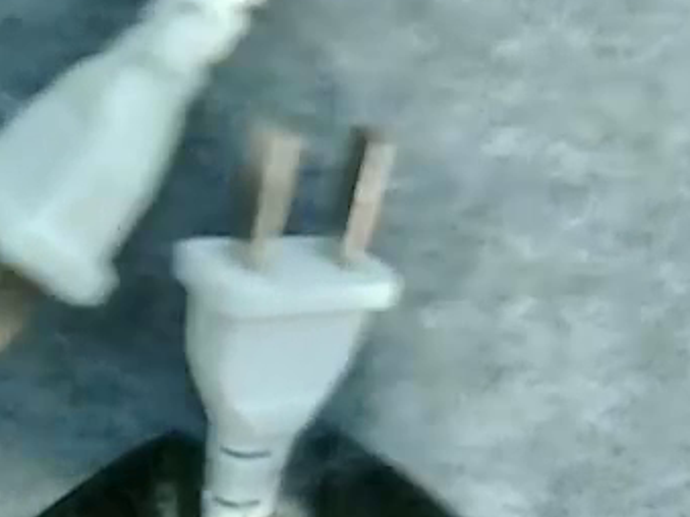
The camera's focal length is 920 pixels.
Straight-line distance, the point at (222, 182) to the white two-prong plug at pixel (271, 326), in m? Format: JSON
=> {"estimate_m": 0.021}
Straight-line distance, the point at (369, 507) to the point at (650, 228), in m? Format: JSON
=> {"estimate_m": 0.050}
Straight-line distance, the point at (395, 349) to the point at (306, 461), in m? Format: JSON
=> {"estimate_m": 0.020}
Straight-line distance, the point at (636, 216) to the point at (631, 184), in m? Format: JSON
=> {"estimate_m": 0.004}
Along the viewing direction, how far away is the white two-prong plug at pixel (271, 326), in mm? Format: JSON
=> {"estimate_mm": 105}
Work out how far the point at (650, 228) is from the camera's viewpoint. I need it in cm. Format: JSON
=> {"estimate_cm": 12.1}
